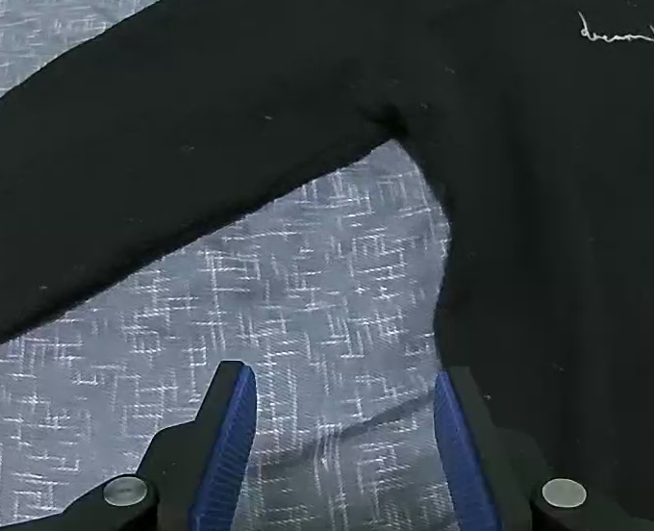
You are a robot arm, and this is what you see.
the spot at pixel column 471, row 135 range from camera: 288 mm
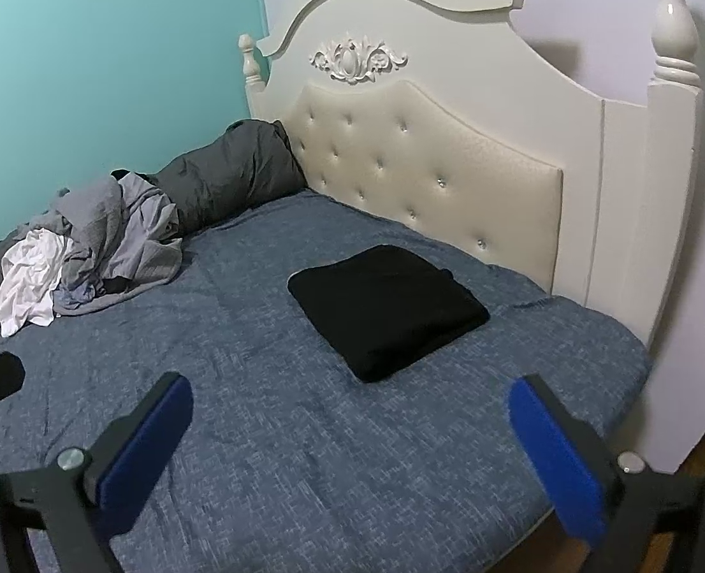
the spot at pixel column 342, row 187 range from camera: 1054 mm
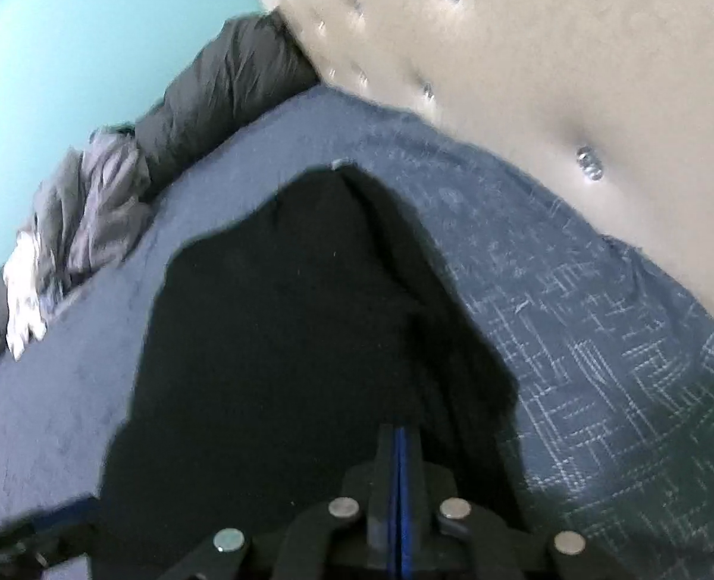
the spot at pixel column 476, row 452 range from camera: 109 mm
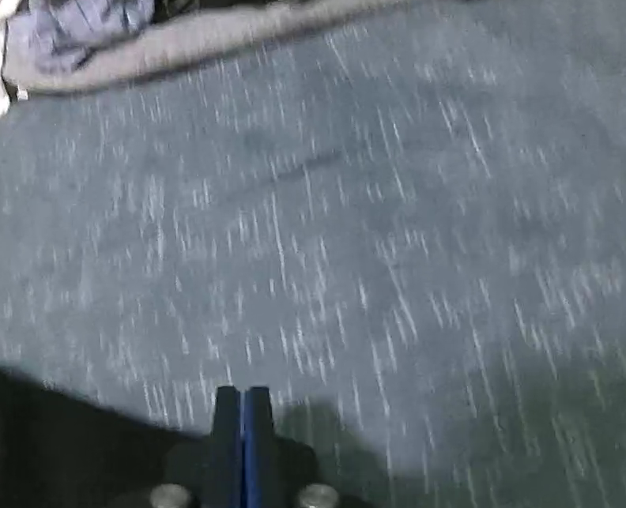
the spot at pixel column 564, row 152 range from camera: 179 mm
